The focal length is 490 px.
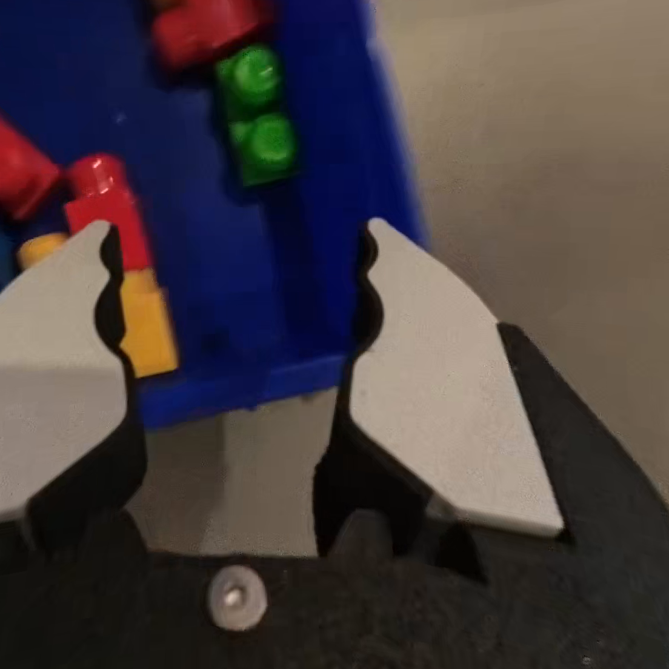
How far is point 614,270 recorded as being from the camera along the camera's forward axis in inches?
12.39

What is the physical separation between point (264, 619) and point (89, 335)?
0.174ft

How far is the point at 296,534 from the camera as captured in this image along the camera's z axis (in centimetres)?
29.7

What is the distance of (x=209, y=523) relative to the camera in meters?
0.283

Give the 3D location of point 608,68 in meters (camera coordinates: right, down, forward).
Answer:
(0.150, -0.154, 0.291)

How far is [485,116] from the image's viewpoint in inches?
10.94

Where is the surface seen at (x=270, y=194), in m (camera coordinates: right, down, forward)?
(-0.037, -0.077, 0.253)

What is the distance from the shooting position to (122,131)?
0.226 meters

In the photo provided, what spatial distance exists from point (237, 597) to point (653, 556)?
48 millimetres

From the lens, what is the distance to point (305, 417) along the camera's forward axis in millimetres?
285

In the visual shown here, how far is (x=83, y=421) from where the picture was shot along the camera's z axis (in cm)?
6.8

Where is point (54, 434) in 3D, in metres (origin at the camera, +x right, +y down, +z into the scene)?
(-0.040, 0.014, 0.066)

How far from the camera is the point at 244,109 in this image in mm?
219

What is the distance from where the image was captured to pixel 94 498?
2.66 inches
